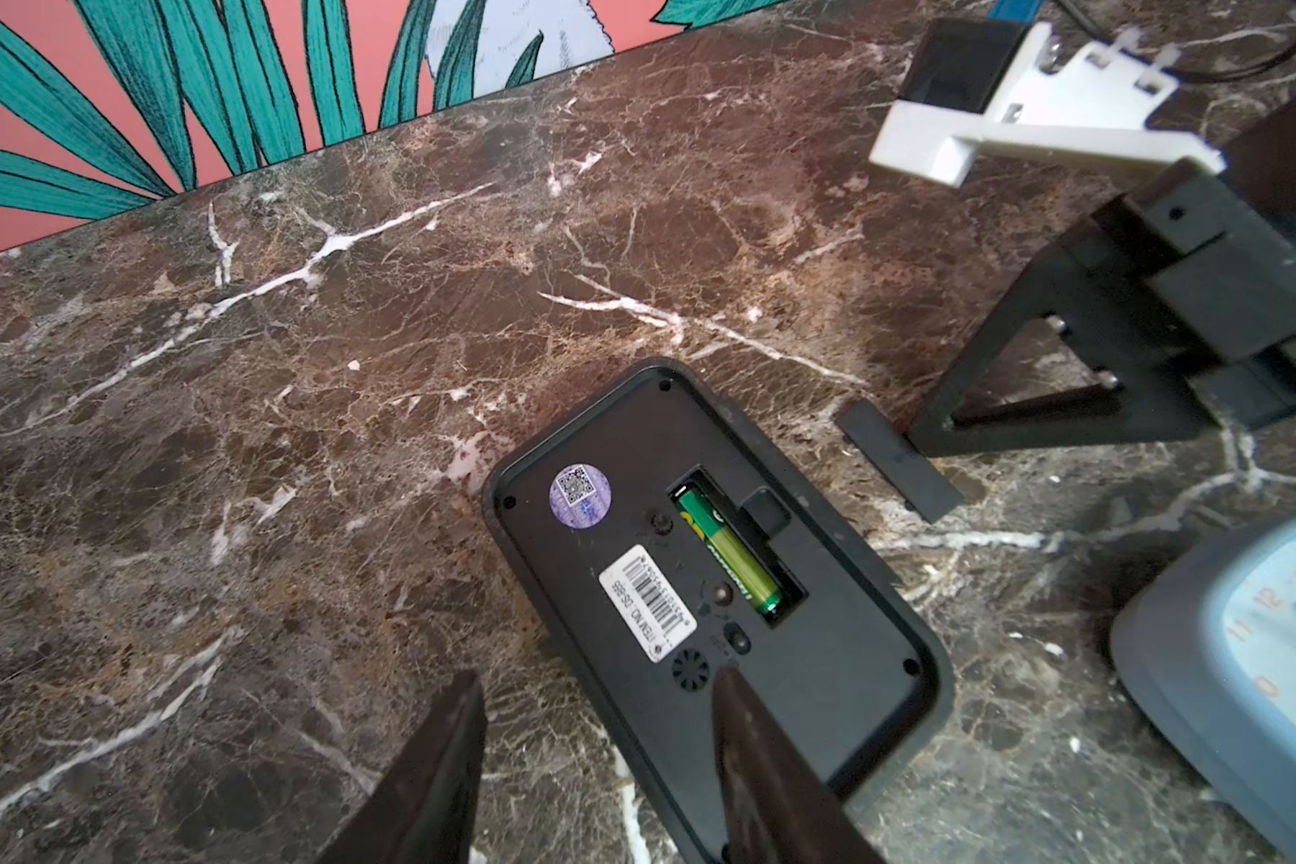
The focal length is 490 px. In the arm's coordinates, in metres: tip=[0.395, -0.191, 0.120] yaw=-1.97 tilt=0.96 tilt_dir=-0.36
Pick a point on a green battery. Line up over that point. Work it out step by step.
Green battery: at (760, 589)
Going straight down, the gripper lands at: (605, 693)
Error right in the image ≈ 0.055 m
Error up in the image ≈ 0.030 m
Image right, in the arm's axes = (cos(yaw), sin(yaw)) = (cos(-1.97), sin(-1.97)) = (-0.389, -0.921)
Image up, in the arm's axes = (-sin(yaw), cos(yaw)) = (0.921, -0.389)
Move = error right × image right + error up × image up = 0.055 × (-0.389, -0.921) + 0.030 × (0.921, -0.389) = (0.006, -0.062) m
Goal = tip + move = (0.395, -0.191) + (0.006, -0.062) = (0.401, -0.253) m
Length of the move = √(0.006² + (-0.062)²) = 0.062 m
Lined up before moving (within 0.02 m)? 0.062 ≥ 0.02, so no
